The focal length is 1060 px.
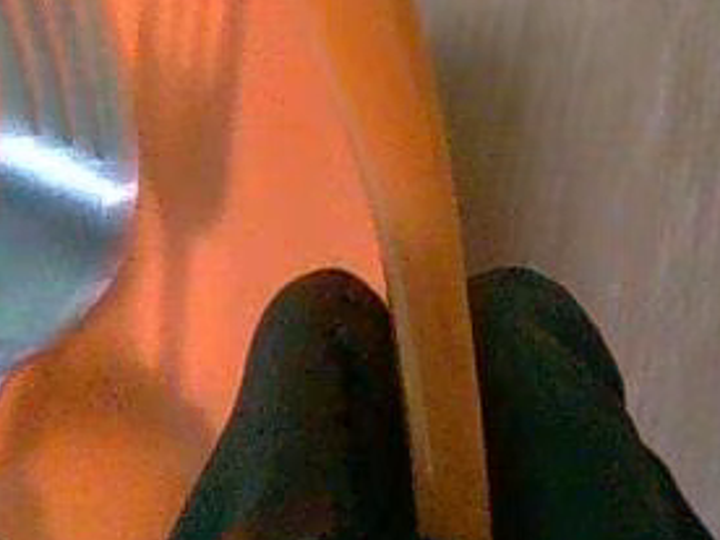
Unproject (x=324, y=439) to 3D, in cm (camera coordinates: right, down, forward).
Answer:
(-0.2, 1.1, 6.8)

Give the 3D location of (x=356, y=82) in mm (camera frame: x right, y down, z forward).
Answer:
(0, -11, 63)

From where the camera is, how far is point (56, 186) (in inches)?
6.91

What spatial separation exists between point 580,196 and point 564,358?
0.068m

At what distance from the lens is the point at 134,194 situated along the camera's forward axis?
170 millimetres

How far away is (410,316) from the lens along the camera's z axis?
0.067 m

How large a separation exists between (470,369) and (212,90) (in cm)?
9.5

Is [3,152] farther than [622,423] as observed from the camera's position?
Yes

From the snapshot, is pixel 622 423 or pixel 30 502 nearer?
pixel 622 423

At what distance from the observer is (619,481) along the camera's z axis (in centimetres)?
6.7

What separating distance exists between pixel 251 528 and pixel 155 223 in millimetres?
109

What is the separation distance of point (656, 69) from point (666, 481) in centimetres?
7.7

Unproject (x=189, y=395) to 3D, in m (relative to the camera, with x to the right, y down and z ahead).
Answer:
(-0.026, 0.019, 0.160)

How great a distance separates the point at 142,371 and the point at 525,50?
0.077 meters

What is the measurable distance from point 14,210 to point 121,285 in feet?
0.083

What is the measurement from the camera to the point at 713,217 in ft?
0.419

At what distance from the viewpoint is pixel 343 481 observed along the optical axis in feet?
0.213

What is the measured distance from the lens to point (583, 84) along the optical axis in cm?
14.2

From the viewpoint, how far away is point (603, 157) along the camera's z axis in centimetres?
13.9

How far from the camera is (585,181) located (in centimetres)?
14.0
